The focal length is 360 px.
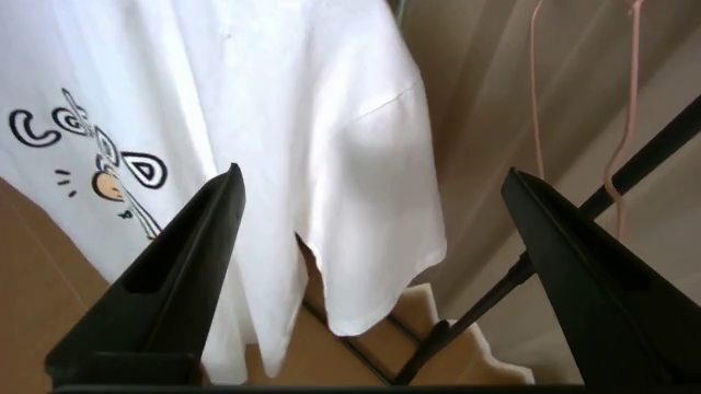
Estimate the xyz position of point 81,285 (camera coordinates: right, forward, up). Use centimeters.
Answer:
(-85.1, 112.2, -28.1)

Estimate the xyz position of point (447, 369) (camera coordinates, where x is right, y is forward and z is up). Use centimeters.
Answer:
(31.4, 108.3, -53.2)

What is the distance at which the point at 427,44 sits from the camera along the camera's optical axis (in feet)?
2.180

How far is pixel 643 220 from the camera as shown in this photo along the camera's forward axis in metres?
0.590

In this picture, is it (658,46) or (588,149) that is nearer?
(658,46)

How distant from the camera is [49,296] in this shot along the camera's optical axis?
1093 millimetres

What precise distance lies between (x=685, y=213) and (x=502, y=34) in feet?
1.319

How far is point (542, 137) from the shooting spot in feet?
2.139

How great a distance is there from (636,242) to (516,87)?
0.350 metres

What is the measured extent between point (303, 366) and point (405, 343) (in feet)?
1.078

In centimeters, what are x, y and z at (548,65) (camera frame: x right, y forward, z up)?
(33.3, 57.3, 21.9)

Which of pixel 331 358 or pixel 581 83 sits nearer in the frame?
pixel 581 83

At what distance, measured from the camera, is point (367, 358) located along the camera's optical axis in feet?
3.565

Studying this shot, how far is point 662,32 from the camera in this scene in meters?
0.426

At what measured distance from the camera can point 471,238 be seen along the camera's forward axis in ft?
3.228

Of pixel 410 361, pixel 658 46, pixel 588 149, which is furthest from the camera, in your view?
pixel 410 361

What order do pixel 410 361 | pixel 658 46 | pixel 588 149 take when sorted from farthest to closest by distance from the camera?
pixel 410 361
pixel 588 149
pixel 658 46

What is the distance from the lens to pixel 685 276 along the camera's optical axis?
593mm

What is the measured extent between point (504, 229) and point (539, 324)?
0.342 metres

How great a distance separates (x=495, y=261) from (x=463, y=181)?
23.5 cm

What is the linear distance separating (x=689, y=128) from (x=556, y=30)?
30.8 centimetres

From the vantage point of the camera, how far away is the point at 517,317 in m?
1.003
